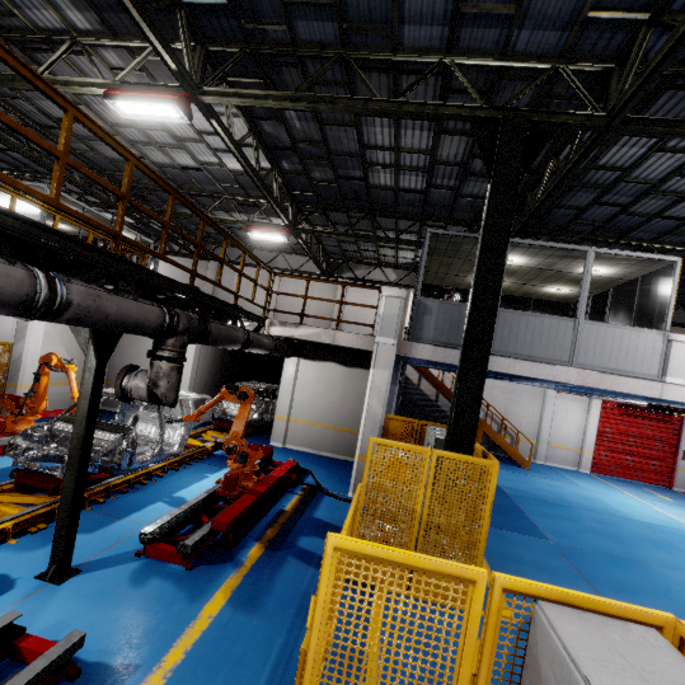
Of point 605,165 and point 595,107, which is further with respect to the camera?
point 605,165

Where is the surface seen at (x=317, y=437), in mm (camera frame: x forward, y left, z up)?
(14380, 932, -3450)

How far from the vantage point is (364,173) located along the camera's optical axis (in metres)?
12.6

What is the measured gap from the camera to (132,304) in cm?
486

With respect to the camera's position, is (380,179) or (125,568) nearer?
(125,568)

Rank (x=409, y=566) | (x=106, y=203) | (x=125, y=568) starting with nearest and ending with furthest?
(x=409, y=566)
(x=125, y=568)
(x=106, y=203)

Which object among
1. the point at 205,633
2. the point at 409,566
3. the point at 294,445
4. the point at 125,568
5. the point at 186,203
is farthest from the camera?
the point at 294,445

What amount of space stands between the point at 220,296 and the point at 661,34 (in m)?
21.3

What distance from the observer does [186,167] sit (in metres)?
14.4

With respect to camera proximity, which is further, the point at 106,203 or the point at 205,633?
the point at 106,203

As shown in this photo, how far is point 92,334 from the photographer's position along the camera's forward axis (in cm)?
495

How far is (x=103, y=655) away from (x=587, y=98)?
1038 cm

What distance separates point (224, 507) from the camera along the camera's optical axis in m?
7.77

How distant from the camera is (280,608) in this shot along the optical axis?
519 cm

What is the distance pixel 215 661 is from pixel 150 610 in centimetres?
115

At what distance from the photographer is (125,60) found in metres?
9.31

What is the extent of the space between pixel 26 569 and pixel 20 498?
2.15 meters

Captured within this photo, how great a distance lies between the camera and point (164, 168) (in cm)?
1485

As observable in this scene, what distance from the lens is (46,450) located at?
6.87 m

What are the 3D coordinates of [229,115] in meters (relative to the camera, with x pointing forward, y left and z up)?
(9.66, 2.65, 5.25)

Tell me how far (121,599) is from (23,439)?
4137 mm

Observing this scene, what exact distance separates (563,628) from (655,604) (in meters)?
7.72

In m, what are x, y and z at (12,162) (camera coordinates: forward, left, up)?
(16.77, 13.59, 7.35)
